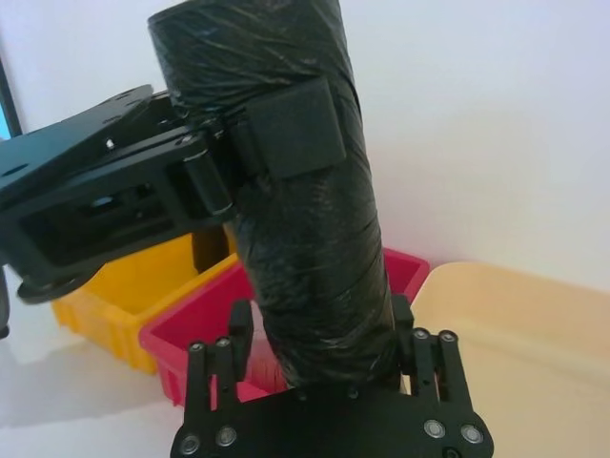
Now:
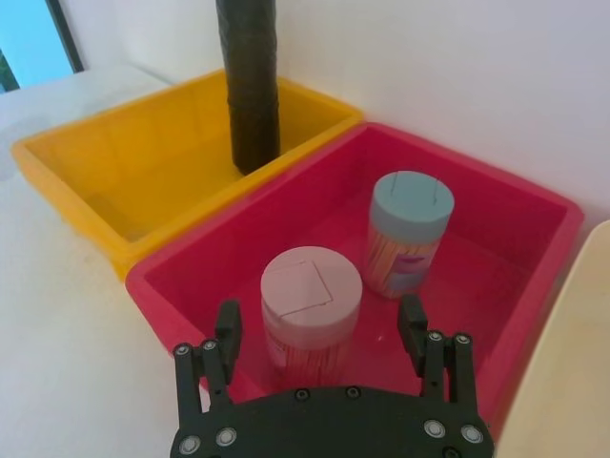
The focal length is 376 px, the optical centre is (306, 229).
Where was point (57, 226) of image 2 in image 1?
[54, 327]
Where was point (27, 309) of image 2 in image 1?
[37, 390]
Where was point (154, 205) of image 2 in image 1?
[134, 304]
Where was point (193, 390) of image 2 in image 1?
on the gripper
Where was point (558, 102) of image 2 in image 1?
[399, 203]
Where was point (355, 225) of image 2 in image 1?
hidden
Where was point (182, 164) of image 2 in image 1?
[153, 273]
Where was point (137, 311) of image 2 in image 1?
[132, 377]
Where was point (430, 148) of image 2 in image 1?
hidden
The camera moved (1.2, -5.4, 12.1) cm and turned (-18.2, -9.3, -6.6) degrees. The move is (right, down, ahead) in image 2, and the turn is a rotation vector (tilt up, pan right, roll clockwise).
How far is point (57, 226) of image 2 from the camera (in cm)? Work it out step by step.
Match in image 1: (54, 327)
Lens distortion: small
Without the rotation = (54, 327) rotated by (18.2, 9.3, 6.6) degrees = (136, 179)
Shift in x = 136 - 57 = 79 px
Pixels from centre = 136 - 306 = -170 px
Depth = (focal length * move right - pixels from centre * move ahead) / shift = (376 * 1.2 - (-170) * 12.1) / 79 = (451.2 - (-2057)) / 79 = 2508.2 / 79 = 31.7 cm
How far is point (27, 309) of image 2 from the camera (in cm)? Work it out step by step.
Match in image 1: (37, 390)
Lens distortion: small
Without the rotation = (37, 390) rotated by (18.2, 9.3, 6.6) degrees = (126, 230)
Shift in x = 126 - 27 = 99 px
Pixels from centre = 126 - 306 = -180 px
Depth = (focal length * move right - pixels from centre * move ahead) / shift = (376 * 1.2 - (-180) * 12.1) / 99 = (451.2 - (-2178)) / 99 = 2629.2 / 99 = 26.6 cm
